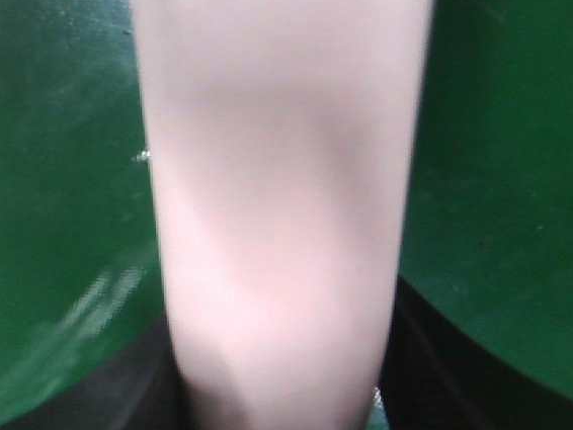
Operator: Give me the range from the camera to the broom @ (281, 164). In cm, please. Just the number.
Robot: 7.6
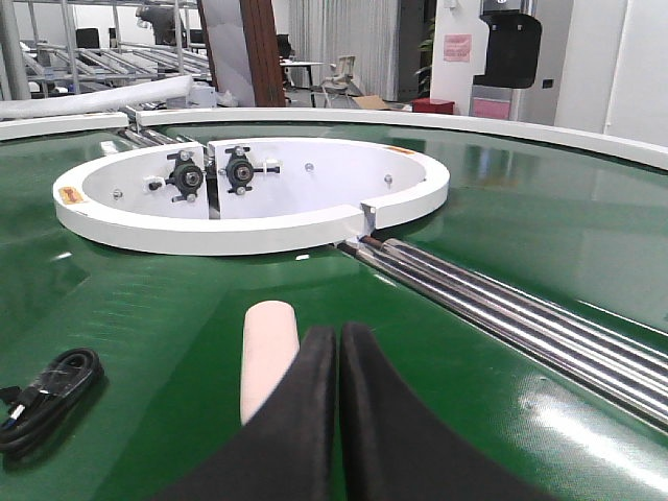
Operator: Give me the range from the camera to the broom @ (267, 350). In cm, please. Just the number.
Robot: 34.5
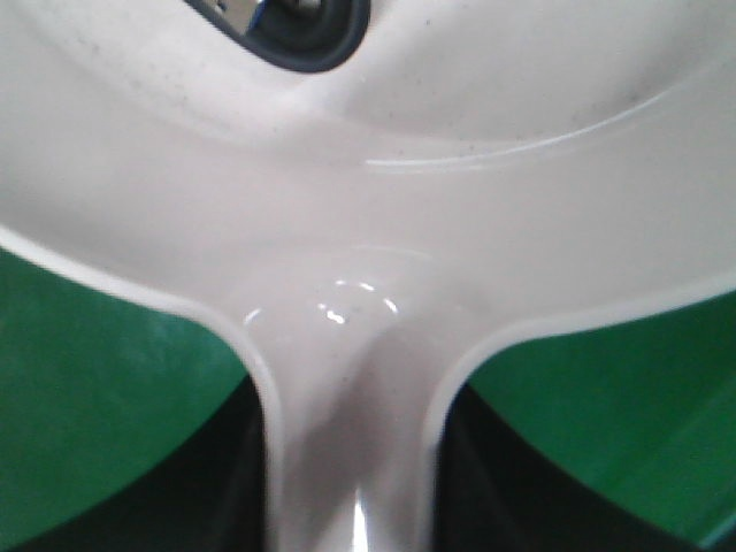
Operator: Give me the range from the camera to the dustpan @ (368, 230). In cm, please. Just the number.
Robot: 13.6
